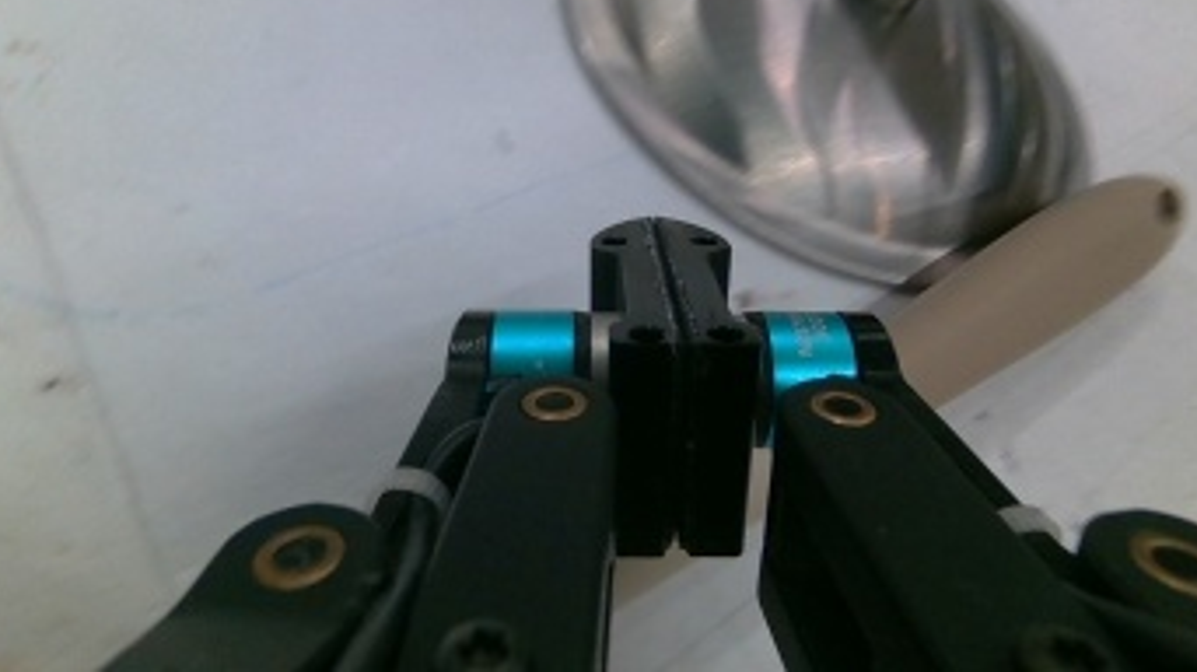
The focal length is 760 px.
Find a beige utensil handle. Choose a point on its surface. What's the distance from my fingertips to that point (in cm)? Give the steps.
Where the fingertips would meet: at (646, 302), depth ~ 11.4 cm
Beige utensil handle: at (1072, 257), depth ~ 15.7 cm
Forward = object depth - fingertip depth = 15.7 - 11.4 = 4.3 cm
Right of the fingertips ~ 9.3 cm
Down from the fingertips ~ -0.6 cm
Straight-line distance = sqrt(forward**2 + right**2 + down**2) = sqrt(4.3**2 + 9.3**2 + (-0.6)**2) = 10.3 cm
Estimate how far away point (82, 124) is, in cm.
13.1
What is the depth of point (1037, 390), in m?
0.16
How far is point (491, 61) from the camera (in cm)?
16.4
